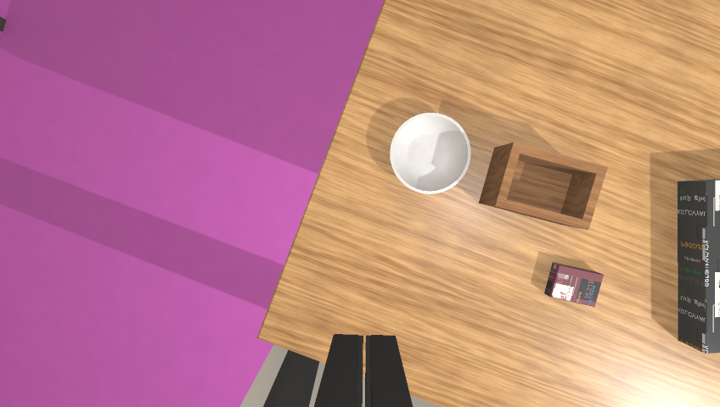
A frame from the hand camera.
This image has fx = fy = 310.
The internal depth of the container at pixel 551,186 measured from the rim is 3.5 cm.
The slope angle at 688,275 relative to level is 90 degrees.
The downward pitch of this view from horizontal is 87 degrees.
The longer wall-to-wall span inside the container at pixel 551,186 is 7.7 cm.
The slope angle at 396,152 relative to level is 46 degrees.
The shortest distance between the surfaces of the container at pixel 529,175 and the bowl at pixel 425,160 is 2.7 cm.
